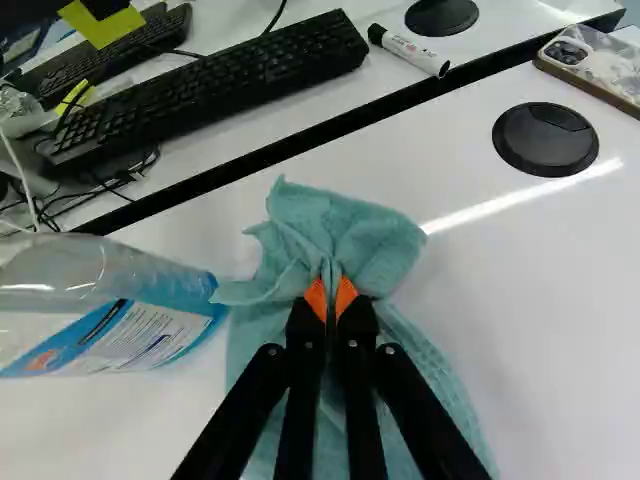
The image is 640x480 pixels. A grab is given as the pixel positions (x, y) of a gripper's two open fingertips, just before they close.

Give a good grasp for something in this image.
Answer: [[389, 68], [422, 41]]

